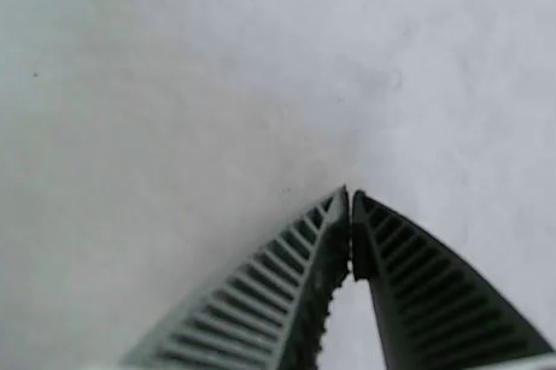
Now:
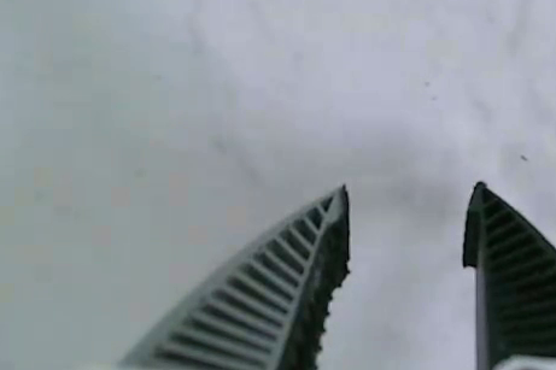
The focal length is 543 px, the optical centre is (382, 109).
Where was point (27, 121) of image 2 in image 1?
[183, 103]
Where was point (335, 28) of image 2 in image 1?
[536, 102]
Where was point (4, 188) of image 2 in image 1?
[136, 166]
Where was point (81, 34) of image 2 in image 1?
[269, 31]
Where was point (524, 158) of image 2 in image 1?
out of view
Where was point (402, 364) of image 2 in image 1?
out of view
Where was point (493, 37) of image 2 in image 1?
out of view
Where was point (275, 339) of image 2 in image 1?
on the gripper
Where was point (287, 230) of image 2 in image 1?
on the gripper
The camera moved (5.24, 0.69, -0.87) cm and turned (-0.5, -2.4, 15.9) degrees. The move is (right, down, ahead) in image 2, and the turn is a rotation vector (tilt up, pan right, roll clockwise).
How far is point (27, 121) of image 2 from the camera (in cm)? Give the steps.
In image 1: (183, 103)
Lens distortion: small
With the camera's turn undone = (183, 103) rotated by (0.5, 2.4, -15.9) degrees = (213, 149)
Parallax in x = 213 - 27 = 186 px
Pixels from centre = 213 - 382 = -169 px
Depth = (focal length × move right - pixels from centre × move ahead) / parallax = (543 × 5.24 - (-169) × (-0.87)) / 186 = (2845.32 - 147.03) / 186 = 2698.29 / 186 = 14.5 cm
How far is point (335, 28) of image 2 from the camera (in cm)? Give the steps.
In image 1: (536, 102)
Lens distortion: small
With the camera's turn undone = (536, 102) rotated by (0.5, 2.4, -15.9) degrees = (552, 52)
Parallax in x = 552 - 335 = 217 px
Pixels from centre = 552 - 382 = 170 px
Depth = (focal length × move right - pixels from centre × move ahead) / parallax = (543 × 5.24 - 170 × (-0.87)) / 217 = (2845.32 - (-147.9)) / 217 = 2993.22 / 217 = 13.8 cm
